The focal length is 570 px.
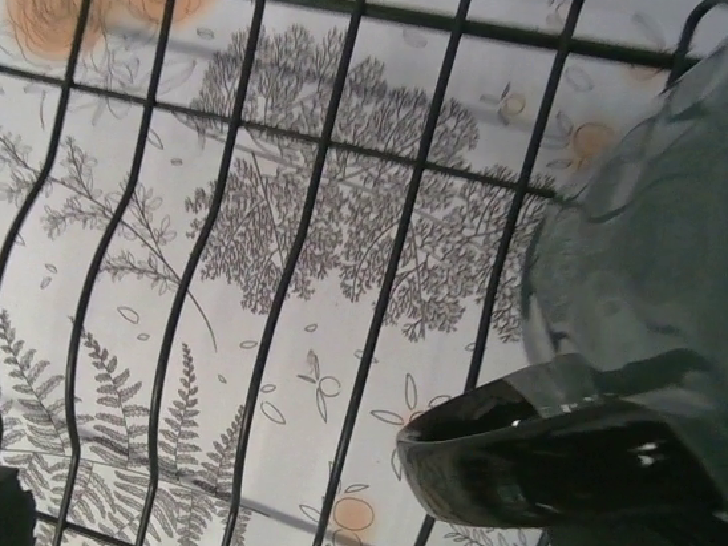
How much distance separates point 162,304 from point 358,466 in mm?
83

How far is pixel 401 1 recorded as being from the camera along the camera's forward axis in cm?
17.6

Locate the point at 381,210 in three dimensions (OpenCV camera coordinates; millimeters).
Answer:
(5, -19, 178)

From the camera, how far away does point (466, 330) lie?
0.580 ft

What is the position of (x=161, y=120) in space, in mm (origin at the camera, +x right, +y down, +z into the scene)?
(-67, -51, 184)

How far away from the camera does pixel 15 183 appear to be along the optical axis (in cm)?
18.9

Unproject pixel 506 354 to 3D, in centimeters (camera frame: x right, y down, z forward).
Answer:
(4.2, 2.4, 17.6)

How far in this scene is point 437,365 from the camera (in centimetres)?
17.8

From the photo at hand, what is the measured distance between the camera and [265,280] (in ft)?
0.597

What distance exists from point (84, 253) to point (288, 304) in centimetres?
7.5

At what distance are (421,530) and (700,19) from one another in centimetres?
16.7

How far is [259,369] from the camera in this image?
183 mm

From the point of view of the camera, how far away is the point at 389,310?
179 mm

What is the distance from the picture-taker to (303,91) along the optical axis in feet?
0.589

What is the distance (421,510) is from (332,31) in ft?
0.497

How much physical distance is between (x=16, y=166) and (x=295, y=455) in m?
0.140

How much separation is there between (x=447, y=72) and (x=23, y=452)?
19.5 centimetres

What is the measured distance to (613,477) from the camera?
70 mm
